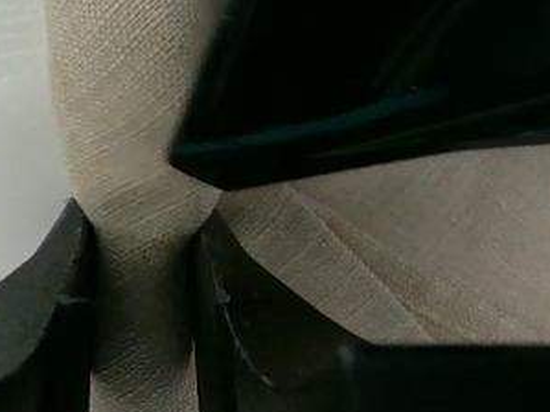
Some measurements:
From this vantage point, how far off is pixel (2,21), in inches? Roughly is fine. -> about 5 in
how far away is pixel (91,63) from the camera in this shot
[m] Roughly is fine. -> about 0.11 m
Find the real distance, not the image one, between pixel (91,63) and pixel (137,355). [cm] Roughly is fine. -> about 6 cm
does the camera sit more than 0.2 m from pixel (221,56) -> no
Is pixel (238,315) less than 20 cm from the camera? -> yes
